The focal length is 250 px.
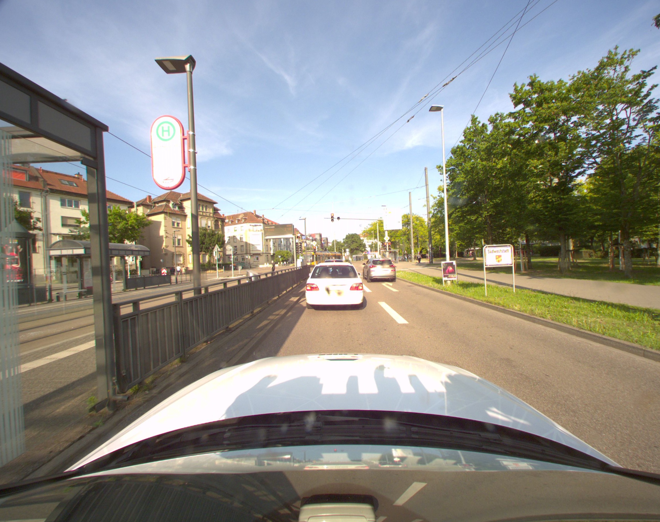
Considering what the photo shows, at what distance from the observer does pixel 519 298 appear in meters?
7.53

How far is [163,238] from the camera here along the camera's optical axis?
4887 centimetres

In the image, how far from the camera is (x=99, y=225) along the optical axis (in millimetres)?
2213

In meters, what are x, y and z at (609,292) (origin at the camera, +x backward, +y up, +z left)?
(-7.50, -0.99, -8.35)

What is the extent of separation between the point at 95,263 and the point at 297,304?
6408 mm

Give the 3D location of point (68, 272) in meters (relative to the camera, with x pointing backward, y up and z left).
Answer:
(-8.43, -0.45, 9.09)

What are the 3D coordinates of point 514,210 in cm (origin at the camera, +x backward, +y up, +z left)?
(-1857, 361, -1357)

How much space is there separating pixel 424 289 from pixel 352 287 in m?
6.01

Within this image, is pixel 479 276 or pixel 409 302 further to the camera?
pixel 479 276

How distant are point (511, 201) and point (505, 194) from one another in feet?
3.11

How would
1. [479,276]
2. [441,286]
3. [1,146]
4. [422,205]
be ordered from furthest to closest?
1. [422,205]
2. [479,276]
3. [441,286]
4. [1,146]

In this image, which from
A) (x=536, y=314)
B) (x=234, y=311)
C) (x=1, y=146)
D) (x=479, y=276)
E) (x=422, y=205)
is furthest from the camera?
(x=422, y=205)

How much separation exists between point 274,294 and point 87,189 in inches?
257

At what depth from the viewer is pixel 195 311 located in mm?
3726

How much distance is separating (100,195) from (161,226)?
57.2m

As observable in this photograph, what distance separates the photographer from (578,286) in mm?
8989

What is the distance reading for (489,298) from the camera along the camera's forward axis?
769cm

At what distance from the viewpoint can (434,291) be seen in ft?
37.5

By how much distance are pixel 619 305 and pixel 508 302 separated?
217 cm

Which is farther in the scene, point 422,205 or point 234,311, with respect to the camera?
point 422,205

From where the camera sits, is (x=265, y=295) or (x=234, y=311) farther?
(x=265, y=295)

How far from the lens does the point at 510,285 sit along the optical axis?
32.4 feet

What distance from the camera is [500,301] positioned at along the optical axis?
7191 millimetres
